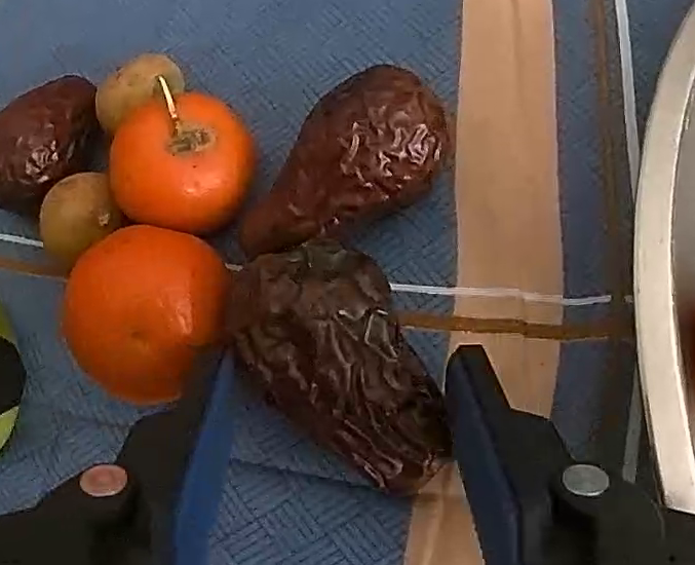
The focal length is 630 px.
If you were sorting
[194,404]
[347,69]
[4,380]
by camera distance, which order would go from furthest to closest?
1. [347,69]
2. [4,380]
3. [194,404]

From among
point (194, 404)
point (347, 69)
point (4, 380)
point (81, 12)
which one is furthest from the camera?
point (81, 12)

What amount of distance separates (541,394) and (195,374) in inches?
2.81

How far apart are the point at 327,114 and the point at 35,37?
0.426 ft

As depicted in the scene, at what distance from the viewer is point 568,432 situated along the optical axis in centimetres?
12.5

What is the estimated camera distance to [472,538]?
122mm

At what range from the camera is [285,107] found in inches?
6.31

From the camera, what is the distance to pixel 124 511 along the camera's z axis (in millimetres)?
73

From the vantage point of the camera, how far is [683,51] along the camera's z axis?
11.3 cm

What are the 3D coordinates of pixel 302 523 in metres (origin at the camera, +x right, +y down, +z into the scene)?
(-0.009, 0.052, 0.129)

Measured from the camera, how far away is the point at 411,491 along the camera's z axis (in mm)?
119

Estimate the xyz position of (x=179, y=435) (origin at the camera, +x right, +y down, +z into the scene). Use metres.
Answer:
(-0.025, 0.023, 0.089)

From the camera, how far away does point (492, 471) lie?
3.35 inches

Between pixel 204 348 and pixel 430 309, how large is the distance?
0.169 feet

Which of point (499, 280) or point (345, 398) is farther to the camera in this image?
point (499, 280)

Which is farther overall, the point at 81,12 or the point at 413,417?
the point at 81,12

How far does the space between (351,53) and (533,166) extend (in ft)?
0.189

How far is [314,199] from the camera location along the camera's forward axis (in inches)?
5.11

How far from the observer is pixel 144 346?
0.120 metres

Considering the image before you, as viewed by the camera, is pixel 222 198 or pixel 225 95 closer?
pixel 222 198

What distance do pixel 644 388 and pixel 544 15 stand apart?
10.4cm

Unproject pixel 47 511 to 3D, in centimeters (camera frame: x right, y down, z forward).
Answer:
(-3.7, 3.0, 7.0)
